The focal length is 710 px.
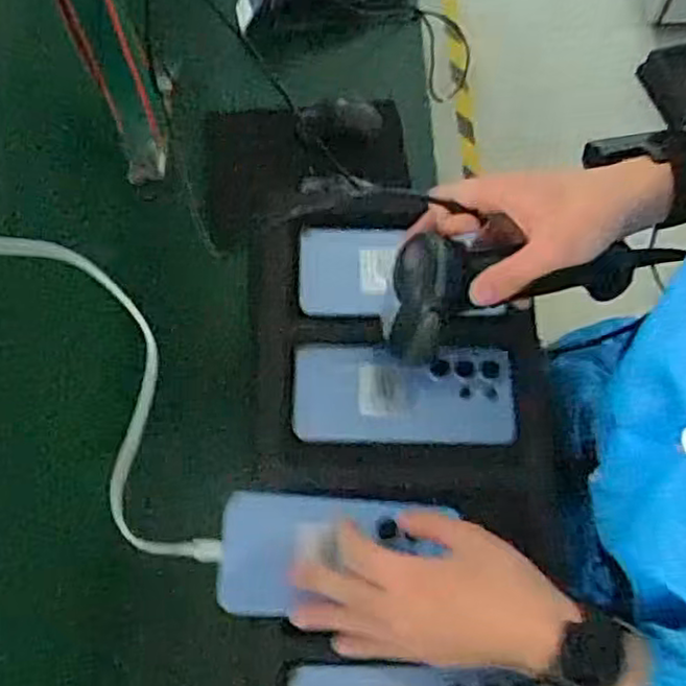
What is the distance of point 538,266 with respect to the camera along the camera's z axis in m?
0.450

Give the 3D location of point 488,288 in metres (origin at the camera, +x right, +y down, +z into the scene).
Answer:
(0.094, -0.035, 0.459)

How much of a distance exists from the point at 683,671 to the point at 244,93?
2.638 ft

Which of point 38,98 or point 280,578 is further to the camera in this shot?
point 38,98

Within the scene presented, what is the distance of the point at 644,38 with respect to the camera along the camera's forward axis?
1584mm

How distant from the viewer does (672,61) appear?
62.08 inches

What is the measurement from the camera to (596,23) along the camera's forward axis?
161.7 cm

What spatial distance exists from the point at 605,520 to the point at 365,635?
0.550 ft

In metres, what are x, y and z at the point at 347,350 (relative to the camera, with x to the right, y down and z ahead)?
(0.003, 0.006, 0.569)

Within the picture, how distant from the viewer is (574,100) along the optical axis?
1646 mm

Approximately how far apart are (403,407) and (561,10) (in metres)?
1.448

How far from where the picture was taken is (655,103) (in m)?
1.613

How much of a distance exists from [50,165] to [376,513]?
55.8 cm

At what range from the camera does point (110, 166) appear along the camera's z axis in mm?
852

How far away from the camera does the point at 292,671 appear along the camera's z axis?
482 millimetres

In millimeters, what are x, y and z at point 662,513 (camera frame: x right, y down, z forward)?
(175, 93, 387)

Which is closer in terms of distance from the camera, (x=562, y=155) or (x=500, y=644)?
(x=500, y=644)

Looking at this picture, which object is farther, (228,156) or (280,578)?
(228,156)

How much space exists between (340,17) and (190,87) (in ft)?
0.762

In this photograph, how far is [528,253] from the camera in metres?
0.453

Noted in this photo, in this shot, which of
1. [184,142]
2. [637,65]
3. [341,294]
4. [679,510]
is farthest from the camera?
[637,65]

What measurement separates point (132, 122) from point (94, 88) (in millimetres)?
59

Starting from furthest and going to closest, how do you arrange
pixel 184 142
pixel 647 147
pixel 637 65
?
pixel 637 65 > pixel 184 142 > pixel 647 147
